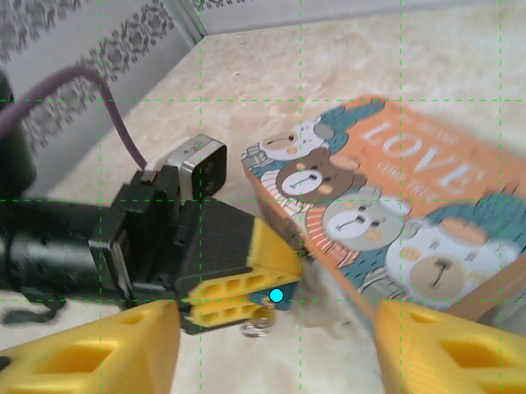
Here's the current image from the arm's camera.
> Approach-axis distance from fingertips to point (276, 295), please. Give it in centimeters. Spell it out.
nine centimetres
